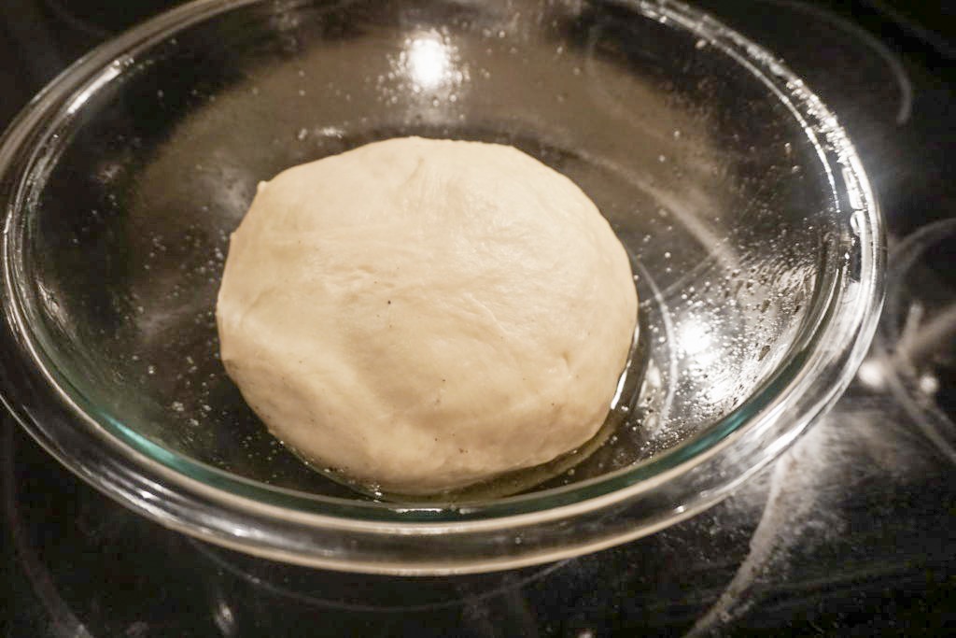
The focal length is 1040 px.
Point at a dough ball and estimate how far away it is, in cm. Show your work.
Location: (426, 313)
Opposite edges: (219, 302), (635, 321)
Apparent span = √((635 − 219)² + (321 − 302)²) = 416 px
Actual span ≈ 14.0 cm
Depth = focal length × actual span ÷ apparent span = 1040 × 14.0 ÷ 416 = 35.0 cm
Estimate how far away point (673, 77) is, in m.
0.432
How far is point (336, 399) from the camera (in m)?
0.340
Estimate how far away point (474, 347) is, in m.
0.339
